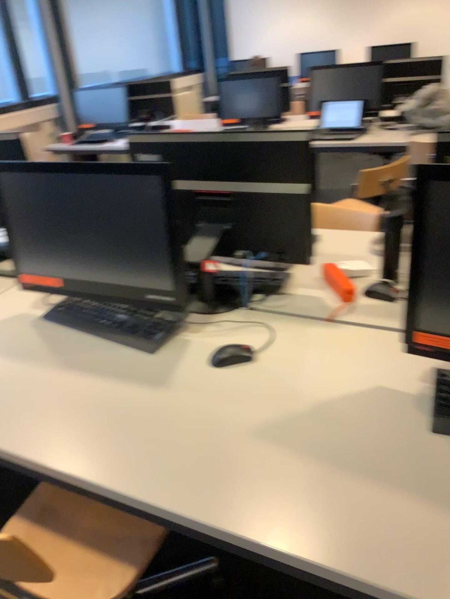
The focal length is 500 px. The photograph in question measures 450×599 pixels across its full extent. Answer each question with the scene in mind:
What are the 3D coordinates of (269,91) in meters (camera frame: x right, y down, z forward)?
(0.39, -1.75, 4.34)

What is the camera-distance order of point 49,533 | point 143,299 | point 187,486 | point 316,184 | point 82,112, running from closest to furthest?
point 187,486 → point 49,533 → point 316,184 → point 143,299 → point 82,112

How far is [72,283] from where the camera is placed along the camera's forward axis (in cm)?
153

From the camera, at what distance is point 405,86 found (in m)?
3.97

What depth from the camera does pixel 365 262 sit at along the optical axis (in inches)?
65.0

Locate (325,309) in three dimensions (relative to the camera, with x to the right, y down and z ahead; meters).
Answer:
(0.29, 0.05, 1.43)

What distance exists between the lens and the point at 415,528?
0.78 meters

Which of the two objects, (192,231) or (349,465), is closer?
(349,465)

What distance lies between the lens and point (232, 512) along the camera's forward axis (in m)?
0.84

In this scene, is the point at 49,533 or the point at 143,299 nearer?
the point at 49,533

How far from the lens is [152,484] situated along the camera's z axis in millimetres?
912

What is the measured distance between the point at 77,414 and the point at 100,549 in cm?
33

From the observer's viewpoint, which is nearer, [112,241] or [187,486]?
[187,486]

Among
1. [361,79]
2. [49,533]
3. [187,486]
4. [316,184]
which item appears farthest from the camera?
[361,79]

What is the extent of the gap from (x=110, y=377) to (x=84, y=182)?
519 mm

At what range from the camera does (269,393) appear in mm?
1109

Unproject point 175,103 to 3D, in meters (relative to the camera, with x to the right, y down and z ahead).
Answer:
(-0.48, -1.88, 4.97)

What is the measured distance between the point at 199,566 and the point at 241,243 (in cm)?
97

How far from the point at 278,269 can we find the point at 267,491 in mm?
886

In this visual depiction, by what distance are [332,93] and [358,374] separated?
3337mm

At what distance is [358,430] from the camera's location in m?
0.98

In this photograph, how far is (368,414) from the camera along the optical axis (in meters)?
1.02

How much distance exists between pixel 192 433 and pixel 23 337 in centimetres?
69
